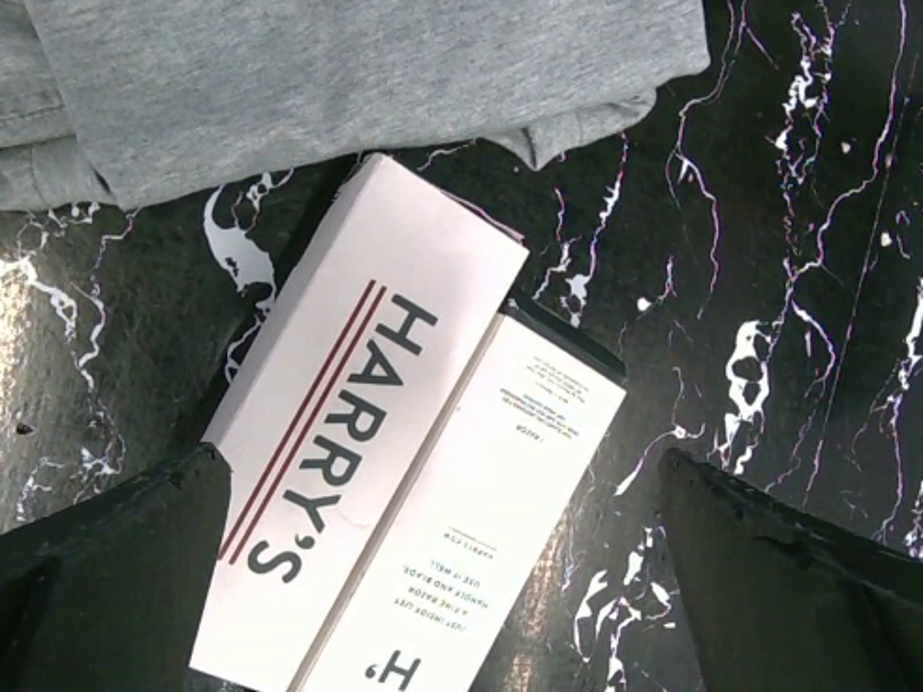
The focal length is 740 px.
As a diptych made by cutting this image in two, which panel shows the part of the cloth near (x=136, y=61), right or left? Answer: left
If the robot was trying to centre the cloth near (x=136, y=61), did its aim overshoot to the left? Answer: no
